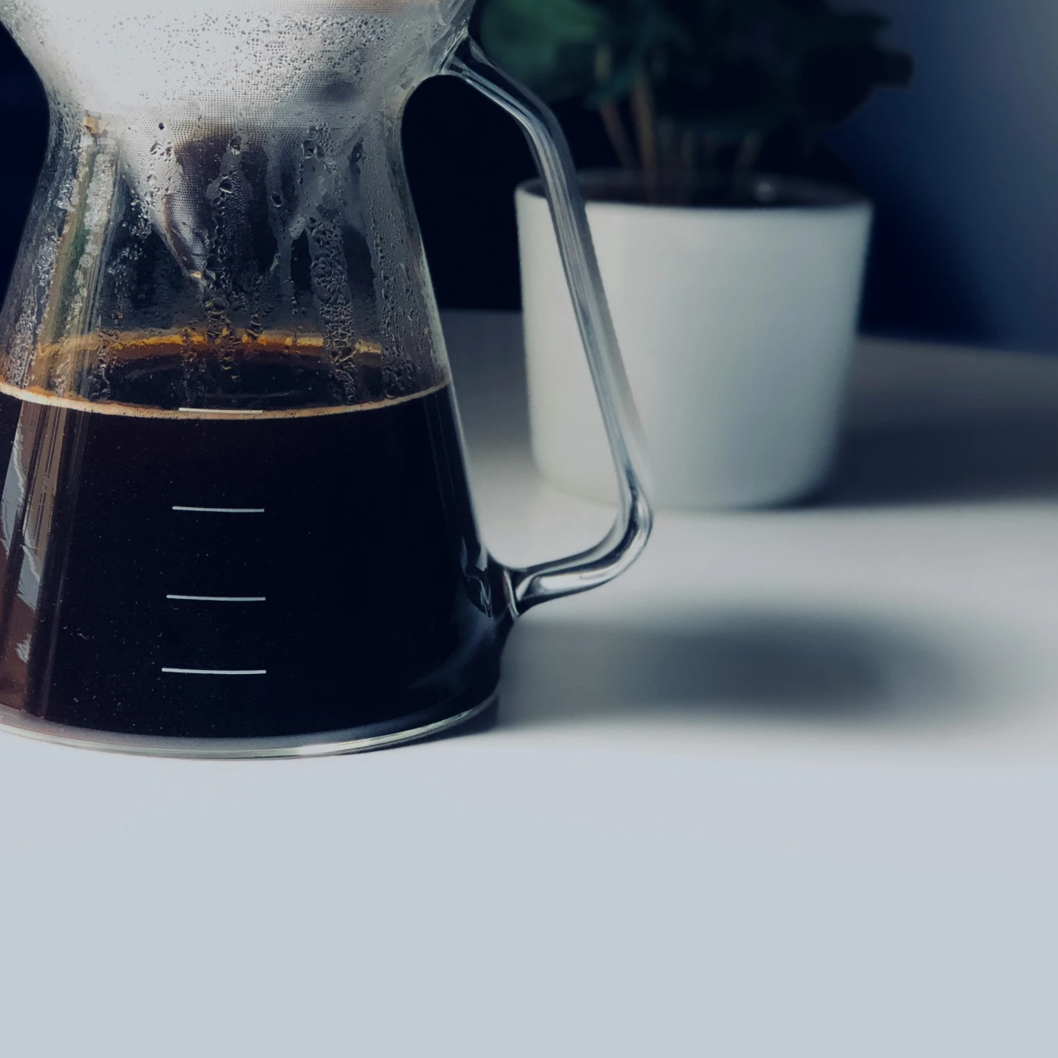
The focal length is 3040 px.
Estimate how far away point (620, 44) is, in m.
0.758
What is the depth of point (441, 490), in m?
0.550
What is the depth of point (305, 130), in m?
0.542
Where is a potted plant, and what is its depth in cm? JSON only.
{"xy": [698, 72], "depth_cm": 75.4}
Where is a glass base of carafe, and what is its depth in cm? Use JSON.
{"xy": [210, 747], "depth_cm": 52.7}
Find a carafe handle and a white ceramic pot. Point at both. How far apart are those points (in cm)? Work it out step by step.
Carafe handle: pixel (591, 336), depth: about 56.9 cm
White ceramic pot: pixel (701, 339), depth: about 70.3 cm
Offset across the image: about 3.3 cm
Depth offset = 70.3 - 56.9 = 13.4 cm
Total distance = sqrt(offset across the image^2 + depth offset^2) = sqrt(3.3^2 + 13.4^2) = 13.8 cm
